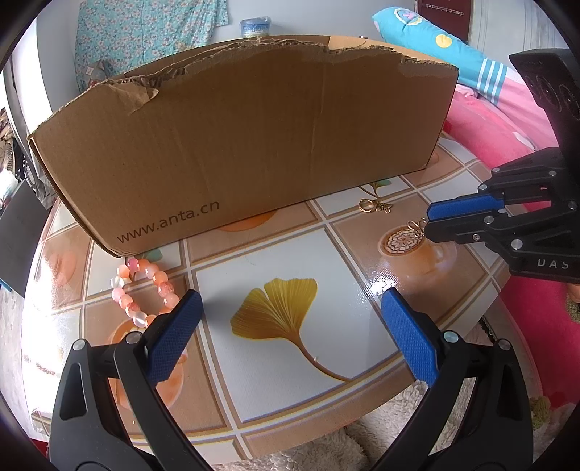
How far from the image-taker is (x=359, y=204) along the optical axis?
161 mm

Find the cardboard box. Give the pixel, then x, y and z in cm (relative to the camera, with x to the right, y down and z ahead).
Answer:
[254, 145], at (-2.0, -4.6, 11.2)

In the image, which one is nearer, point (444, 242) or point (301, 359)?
point (301, 359)

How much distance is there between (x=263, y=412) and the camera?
79 mm

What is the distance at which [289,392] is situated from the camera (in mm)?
85

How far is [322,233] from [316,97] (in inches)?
3.35

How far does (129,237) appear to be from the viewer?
0.120 metres

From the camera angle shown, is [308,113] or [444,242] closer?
[308,113]

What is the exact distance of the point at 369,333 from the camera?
103mm

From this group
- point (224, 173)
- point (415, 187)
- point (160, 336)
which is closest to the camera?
point (160, 336)

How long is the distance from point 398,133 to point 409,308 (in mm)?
127

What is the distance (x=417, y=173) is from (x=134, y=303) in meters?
0.257

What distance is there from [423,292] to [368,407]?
7.5 cm

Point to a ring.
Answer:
(371, 206)

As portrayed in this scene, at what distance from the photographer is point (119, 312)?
0.347 ft

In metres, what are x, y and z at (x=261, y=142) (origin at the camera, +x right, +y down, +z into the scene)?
(-0.016, -0.047, 0.113)

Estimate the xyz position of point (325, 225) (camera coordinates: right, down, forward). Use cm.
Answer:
(2.3, -0.4, 15.1)

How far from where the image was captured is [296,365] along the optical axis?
9.5 cm

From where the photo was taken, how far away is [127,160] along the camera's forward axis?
8.5cm

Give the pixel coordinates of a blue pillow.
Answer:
(435,44)
